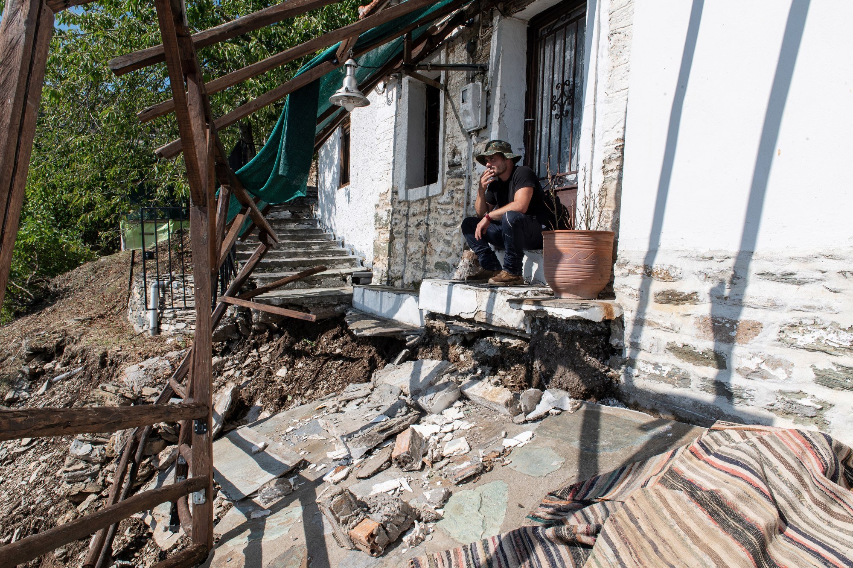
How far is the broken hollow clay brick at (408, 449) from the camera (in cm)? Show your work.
Endpoints: (408, 428), (408, 471)
Real size ≈ 25.6 cm
Apparent size = 471 - 428 = 43 px
Focal length ≈ 490 px
Depth = focal length · real size / apparent size = 490 · 25.6 / 43 = 291.7 cm
